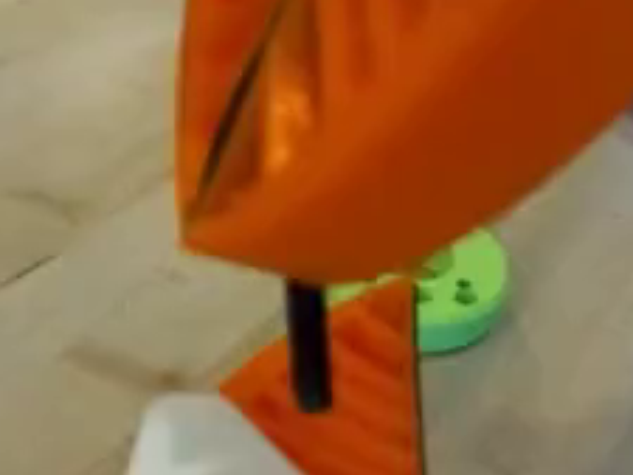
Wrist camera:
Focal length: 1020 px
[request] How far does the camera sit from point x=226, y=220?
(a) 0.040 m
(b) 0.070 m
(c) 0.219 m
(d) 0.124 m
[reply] d
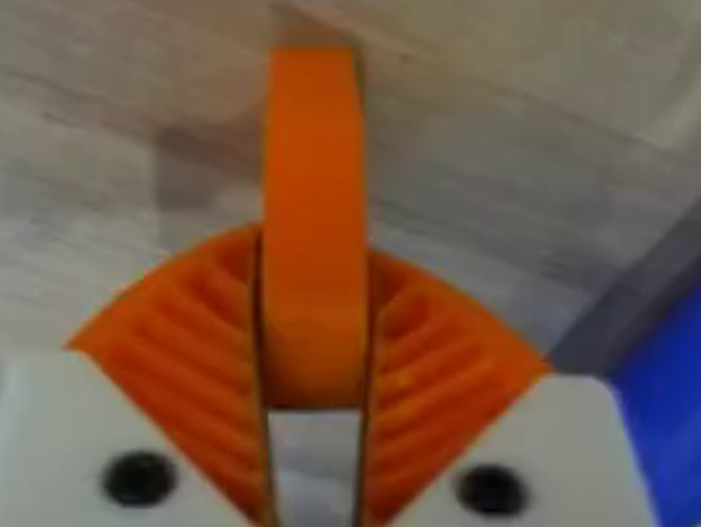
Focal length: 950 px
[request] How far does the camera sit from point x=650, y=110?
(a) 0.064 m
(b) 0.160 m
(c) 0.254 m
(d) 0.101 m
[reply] c
